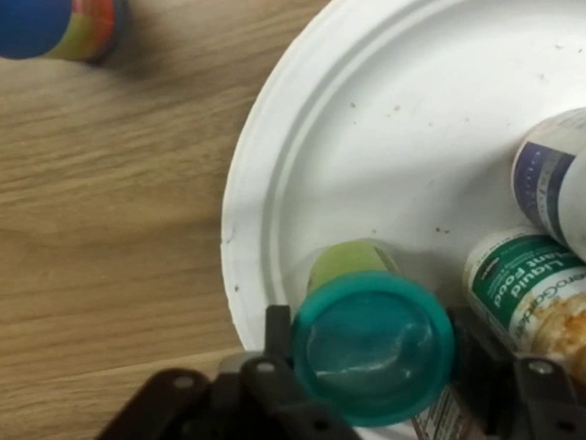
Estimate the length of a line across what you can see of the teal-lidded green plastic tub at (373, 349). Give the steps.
Physical span ≈ 5.1 cm
Edges: (308, 292), (437, 398)
Apparent span = √((437 - 308)² + (398 - 292)²) = 167 px
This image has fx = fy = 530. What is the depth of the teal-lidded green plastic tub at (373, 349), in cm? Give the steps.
Depth = focal length · physical span / apparent span = 530 · 5.1 / 167 = 16.2 cm
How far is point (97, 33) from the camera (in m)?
0.170
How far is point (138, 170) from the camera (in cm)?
21.1
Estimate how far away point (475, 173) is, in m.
0.204
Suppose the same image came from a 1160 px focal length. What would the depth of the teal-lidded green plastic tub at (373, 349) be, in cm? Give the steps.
Depth = focal length · physical span / apparent span = 1160 · 5.1 / 167 = 35.4 cm
